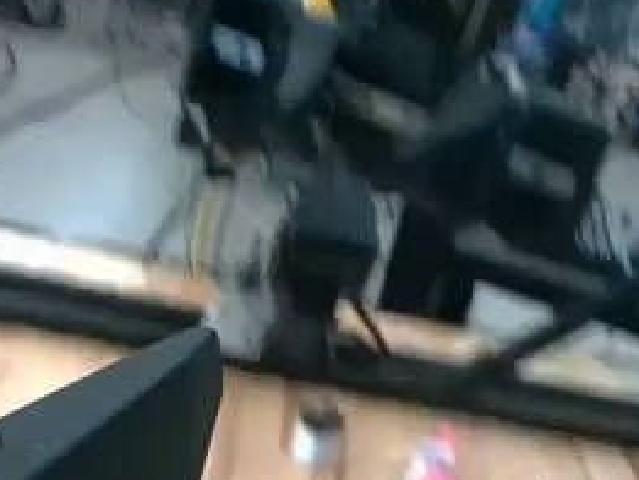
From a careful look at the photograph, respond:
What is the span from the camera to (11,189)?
131.70 inches

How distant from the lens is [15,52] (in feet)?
17.261

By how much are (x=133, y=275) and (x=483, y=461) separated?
1.227 ft

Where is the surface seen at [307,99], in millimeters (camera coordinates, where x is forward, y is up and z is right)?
(301, 53, -4)

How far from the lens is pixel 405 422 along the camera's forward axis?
2.185 ft

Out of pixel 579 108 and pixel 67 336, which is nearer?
pixel 579 108

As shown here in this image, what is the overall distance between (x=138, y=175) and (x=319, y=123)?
361.4 cm

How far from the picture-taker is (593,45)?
13.420 ft

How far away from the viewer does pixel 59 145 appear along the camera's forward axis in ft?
13.109

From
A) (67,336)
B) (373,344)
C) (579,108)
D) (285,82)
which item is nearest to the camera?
(285,82)

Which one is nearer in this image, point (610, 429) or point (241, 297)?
point (610, 429)

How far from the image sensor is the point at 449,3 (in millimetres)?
334

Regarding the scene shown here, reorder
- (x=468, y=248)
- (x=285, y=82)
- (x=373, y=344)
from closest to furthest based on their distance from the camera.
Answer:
(x=285, y=82)
(x=373, y=344)
(x=468, y=248)

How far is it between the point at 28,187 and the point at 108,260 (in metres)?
2.752

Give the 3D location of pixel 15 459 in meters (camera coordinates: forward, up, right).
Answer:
(0.073, -0.019, -0.026)

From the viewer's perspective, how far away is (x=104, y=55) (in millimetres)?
5051

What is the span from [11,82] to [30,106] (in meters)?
0.459

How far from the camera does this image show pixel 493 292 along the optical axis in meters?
0.987

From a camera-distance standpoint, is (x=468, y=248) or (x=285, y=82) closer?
(x=285, y=82)

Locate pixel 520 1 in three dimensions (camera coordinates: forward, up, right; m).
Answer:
(0.335, 0.104, 0.088)

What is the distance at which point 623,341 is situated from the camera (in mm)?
887

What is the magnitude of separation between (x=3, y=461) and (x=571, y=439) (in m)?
0.691

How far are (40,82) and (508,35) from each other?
502.2 centimetres
